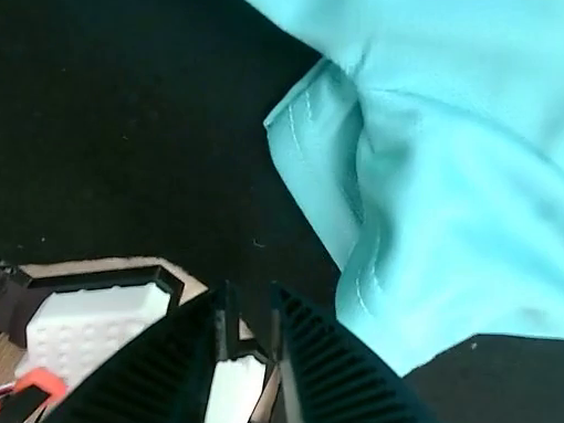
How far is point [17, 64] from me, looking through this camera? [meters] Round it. approximately 0.16 m
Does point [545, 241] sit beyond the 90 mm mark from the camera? yes
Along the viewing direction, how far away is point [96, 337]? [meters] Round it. approximately 0.20 m
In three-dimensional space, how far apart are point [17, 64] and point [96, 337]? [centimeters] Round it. approximately 11 cm
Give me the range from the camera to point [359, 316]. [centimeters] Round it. approximately 15 cm
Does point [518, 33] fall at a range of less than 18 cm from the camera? yes
